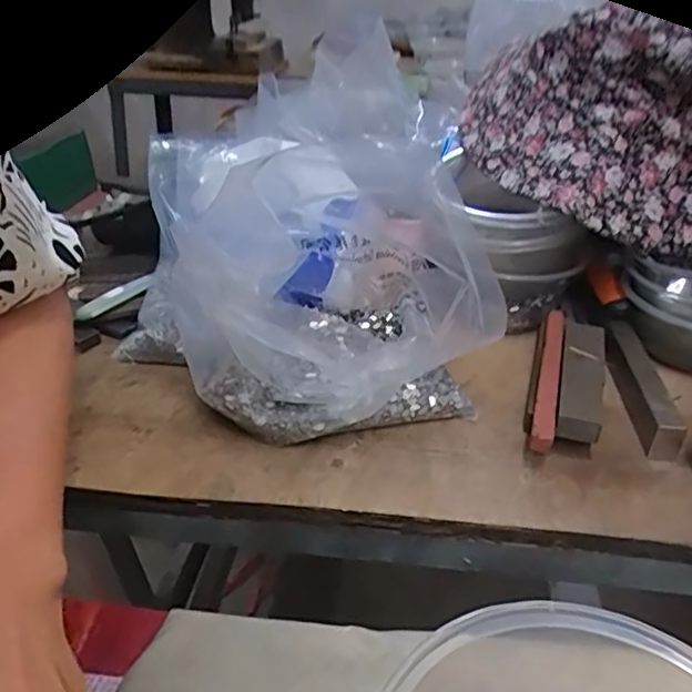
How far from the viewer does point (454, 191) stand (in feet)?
1.52

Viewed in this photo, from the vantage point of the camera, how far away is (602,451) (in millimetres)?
375

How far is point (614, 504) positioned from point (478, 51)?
0.60 m

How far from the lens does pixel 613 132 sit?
1.297 feet

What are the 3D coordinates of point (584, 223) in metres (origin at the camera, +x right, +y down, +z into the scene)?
(0.153, -0.079, 0.406)

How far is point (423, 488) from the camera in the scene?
13.68 inches

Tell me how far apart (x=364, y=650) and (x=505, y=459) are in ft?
0.44

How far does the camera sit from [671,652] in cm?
22.4

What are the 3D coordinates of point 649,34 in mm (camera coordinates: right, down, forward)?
(173, -177, 361)

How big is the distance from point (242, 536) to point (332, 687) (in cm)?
12.6

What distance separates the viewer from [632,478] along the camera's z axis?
1.168 feet

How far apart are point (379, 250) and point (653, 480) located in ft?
0.71

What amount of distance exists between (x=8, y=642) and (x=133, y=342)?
24.9 cm

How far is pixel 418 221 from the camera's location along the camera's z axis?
48.1cm

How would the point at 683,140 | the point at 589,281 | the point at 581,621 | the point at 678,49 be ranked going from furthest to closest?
1. the point at 589,281
2. the point at 683,140
3. the point at 678,49
4. the point at 581,621

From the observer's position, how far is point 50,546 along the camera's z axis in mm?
267

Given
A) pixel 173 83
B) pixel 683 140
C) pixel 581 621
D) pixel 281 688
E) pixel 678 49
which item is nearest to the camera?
pixel 581 621

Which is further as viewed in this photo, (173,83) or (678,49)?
(173,83)

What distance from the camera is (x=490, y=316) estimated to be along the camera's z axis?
0.29 m

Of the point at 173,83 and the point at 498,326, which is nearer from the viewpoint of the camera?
the point at 498,326

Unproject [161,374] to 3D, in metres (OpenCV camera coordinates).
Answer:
(-0.129, 0.020, 0.442)

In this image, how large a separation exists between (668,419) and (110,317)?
39.1cm

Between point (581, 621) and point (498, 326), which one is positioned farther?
point (498, 326)
